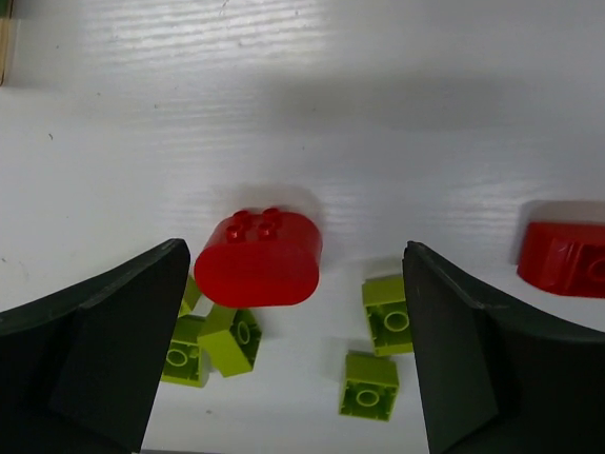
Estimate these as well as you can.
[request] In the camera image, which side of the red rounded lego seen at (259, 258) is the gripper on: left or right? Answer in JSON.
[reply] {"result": "right"}
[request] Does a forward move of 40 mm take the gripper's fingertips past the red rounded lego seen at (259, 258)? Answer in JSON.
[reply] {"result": true}
